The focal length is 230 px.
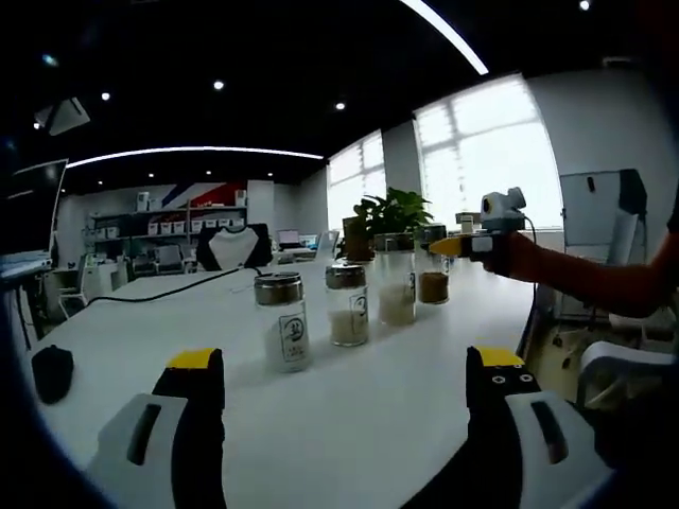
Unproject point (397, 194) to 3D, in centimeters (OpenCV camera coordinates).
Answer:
(23.9, -28.1, 102.0)

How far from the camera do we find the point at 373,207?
3.481 feet

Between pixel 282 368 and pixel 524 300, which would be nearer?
pixel 282 368

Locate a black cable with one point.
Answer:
(161,295)

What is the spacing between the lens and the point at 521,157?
62.77 inches

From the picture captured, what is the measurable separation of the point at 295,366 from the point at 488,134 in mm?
2724

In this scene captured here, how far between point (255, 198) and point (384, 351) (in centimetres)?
542.5

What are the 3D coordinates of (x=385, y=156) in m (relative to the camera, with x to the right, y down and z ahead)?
(0.585, -1.477, 3.137)

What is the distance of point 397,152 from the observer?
9.647 ft

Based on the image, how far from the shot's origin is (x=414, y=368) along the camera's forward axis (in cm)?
17.3

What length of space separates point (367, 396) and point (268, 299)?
0.358 feet

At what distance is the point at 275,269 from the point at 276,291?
902mm

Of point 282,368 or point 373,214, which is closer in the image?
point 282,368

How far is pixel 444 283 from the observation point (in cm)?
32.7

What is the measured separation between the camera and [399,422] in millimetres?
108

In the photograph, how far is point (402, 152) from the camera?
2.85m

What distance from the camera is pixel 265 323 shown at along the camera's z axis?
0.17 m

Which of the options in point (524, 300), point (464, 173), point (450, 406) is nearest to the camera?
point (450, 406)
